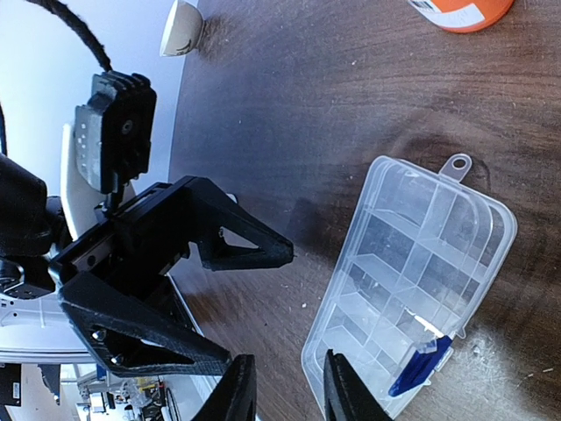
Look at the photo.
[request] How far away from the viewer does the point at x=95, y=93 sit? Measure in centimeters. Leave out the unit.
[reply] 10.1
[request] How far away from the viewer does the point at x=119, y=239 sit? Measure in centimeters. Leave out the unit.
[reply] 15.1
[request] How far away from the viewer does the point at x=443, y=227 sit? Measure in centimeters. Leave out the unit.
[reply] 11.5
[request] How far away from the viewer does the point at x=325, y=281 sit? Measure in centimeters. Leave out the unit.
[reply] 18.0
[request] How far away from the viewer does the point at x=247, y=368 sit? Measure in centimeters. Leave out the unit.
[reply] 8.3
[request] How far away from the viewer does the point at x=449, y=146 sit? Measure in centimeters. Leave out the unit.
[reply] 11.4
